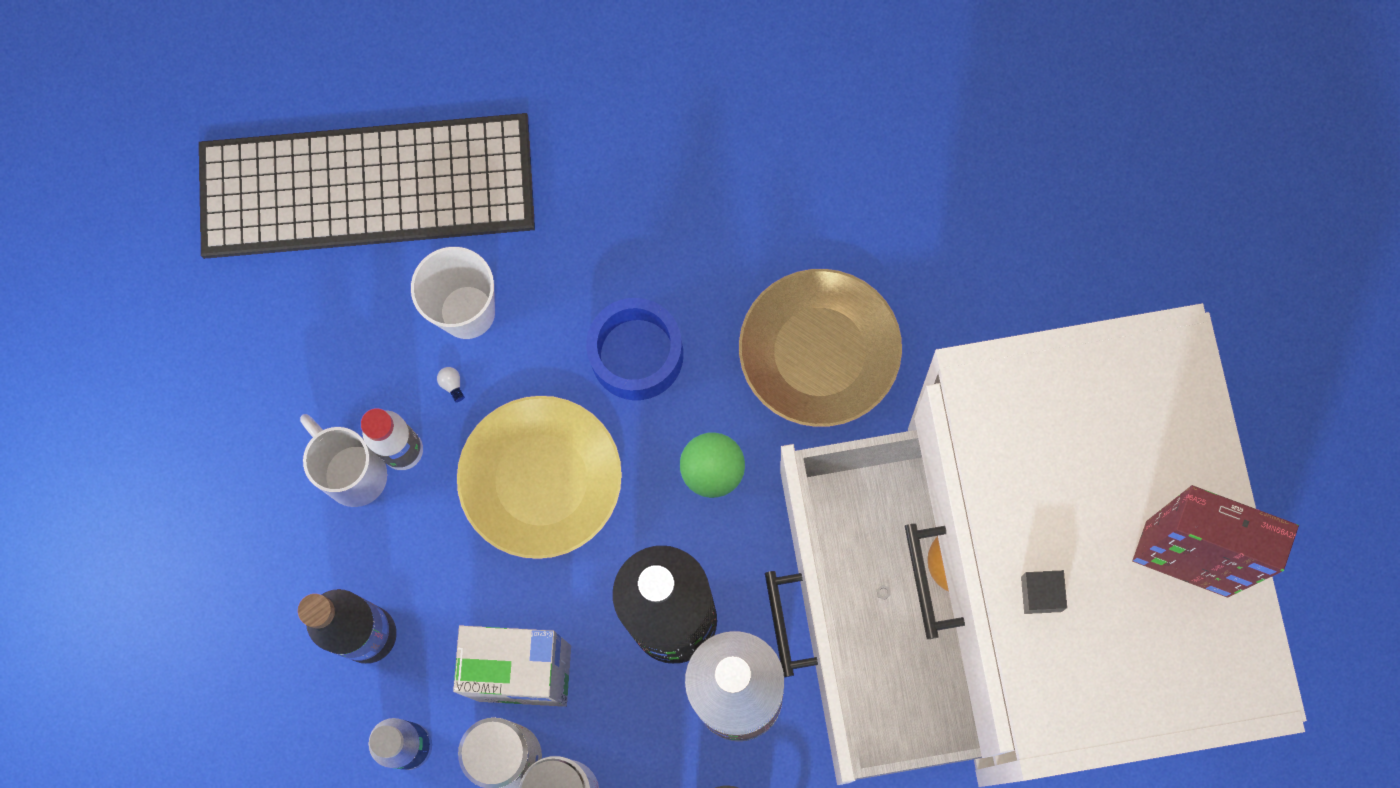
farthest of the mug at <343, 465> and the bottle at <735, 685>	The mug.
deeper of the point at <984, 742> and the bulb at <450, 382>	The bulb at <450, 382>.
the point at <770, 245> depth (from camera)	200 cm.
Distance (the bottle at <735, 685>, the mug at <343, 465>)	57 cm.
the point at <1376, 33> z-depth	203 cm.
